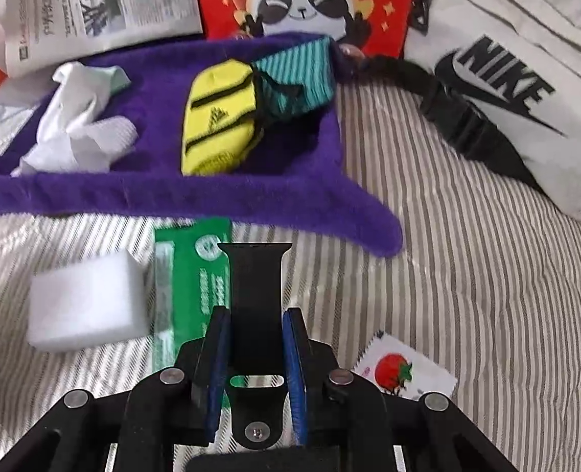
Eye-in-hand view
I'm wondering how far the spot at pixel (452, 238) is from the spot at pixel (24, 138). Report lengths in centimetres. 42.7
I want to know how far the spot at pixel (452, 238) is from the camera. Report lengths in centimetres. 21.0
The spot at pixel (109, 366) is how far from the camera in centimetres? 16.2
Tell which is farther away: the spot at pixel (178, 23) or the spot at pixel (159, 201). spot at pixel (178, 23)
What is the depth value of the spot at pixel (186, 141) in centimetres? 22.0
